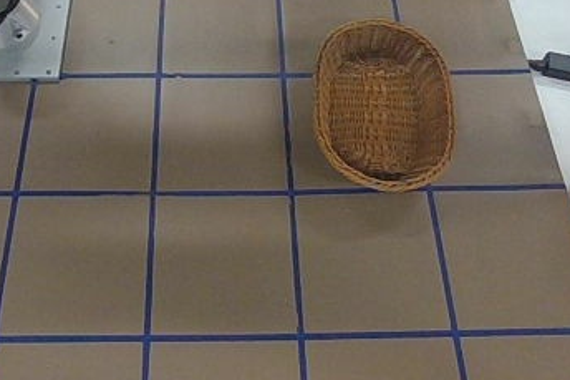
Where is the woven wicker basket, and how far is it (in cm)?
(385, 105), 112.6 cm
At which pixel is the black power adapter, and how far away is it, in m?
(552, 63), 1.263 m
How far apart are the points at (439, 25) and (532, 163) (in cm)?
32.3
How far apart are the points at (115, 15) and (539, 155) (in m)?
0.849
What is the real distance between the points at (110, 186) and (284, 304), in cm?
35.6
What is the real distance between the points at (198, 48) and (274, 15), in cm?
17.5
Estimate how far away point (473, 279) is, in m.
0.986
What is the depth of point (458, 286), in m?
0.979
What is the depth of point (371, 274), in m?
0.992
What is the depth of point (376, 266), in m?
1.000
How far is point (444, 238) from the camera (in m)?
1.021
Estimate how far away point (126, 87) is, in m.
1.173
